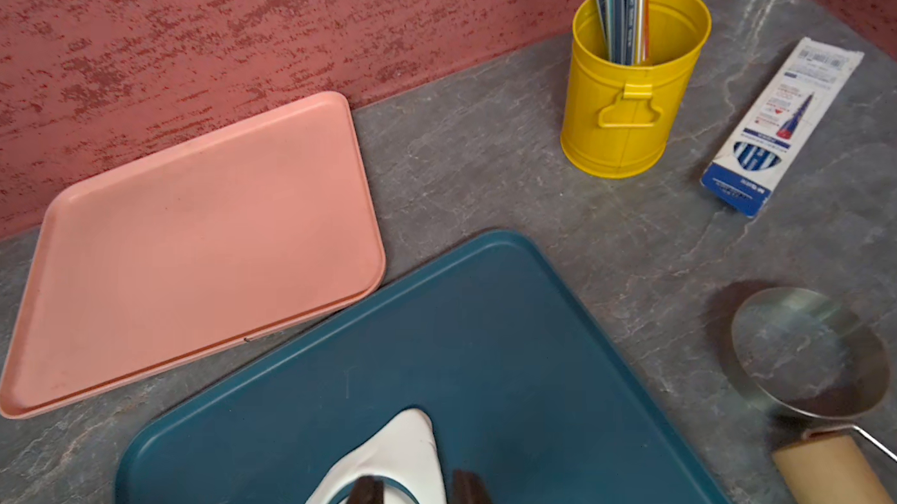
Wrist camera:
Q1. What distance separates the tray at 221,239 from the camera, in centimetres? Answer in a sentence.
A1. The estimated depth of the tray at 221,239 from the camera is 45.0 cm.

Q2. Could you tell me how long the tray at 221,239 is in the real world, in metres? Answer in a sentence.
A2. The longest visible dimension of the tray at 221,239 is 0.382 m.

